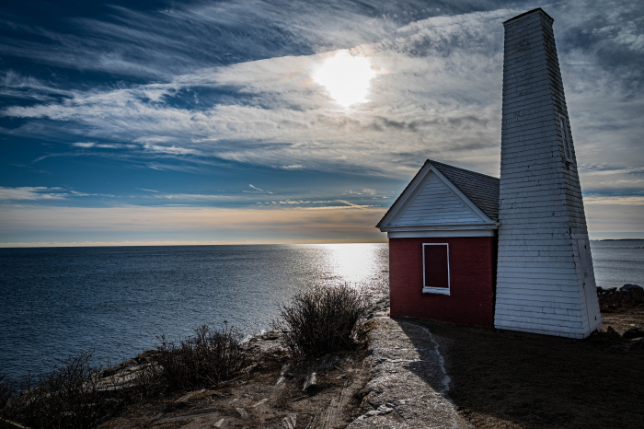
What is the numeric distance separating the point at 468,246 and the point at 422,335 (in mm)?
3691

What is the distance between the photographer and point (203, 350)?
9.69 m

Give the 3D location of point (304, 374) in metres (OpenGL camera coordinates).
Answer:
(-0.45, -4.02, -8.79)

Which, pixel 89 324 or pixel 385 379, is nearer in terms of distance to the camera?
pixel 385 379

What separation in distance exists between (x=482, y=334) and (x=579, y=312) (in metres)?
2.72

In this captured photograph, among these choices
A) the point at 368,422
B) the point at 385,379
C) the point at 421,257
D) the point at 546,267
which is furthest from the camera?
the point at 421,257

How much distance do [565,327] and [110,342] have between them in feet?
78.9

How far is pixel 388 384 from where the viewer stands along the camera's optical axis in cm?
713

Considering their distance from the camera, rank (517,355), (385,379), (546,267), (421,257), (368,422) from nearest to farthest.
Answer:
(368,422) < (385,379) < (517,355) < (546,267) < (421,257)

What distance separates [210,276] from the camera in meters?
61.9

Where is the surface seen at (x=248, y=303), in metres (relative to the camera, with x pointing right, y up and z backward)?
(-7.14, -8.66, -34.03)

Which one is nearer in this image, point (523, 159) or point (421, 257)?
point (523, 159)

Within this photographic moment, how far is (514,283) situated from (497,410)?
648 centimetres

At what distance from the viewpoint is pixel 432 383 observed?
7184mm

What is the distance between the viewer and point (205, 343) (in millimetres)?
9859

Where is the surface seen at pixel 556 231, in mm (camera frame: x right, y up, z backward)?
(7092, -516, -10562)

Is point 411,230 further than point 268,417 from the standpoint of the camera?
Yes

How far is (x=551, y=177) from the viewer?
10766 millimetres

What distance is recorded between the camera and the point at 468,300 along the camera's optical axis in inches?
489

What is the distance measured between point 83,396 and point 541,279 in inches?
492

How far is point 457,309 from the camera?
41.7ft

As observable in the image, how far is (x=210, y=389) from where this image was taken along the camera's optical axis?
8.35m

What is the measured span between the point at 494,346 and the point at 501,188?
17.3 ft
